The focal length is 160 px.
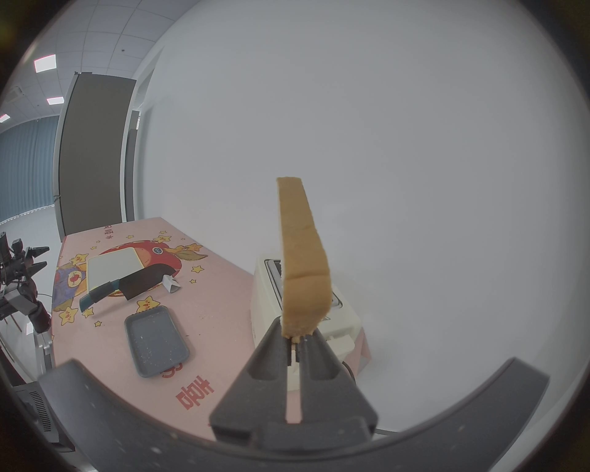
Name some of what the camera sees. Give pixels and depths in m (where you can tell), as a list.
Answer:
- toaster [346,321]: 0.196 m
- bread [300,258]

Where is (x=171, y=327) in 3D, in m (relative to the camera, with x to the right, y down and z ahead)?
(-0.262, 0.195, 0.258)

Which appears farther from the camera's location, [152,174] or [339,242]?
[152,174]

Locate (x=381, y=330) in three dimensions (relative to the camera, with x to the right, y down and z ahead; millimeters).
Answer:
(220, 240, 341)

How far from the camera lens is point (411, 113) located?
23.8 centimetres

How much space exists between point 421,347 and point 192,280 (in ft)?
2.200

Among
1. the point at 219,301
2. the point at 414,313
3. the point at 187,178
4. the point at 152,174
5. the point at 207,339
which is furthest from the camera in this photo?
the point at 152,174

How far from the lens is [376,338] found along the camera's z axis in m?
0.349

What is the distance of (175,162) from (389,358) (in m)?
1.141

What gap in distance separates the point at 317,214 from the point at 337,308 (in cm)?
22.4

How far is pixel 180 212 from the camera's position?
664 mm

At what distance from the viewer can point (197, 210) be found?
1.942 feet

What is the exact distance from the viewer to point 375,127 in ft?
0.921

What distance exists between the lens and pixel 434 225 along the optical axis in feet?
0.872

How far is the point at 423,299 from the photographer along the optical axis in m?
0.292

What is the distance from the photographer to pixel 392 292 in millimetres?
324

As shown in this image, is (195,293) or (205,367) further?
(195,293)

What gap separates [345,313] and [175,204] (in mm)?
858
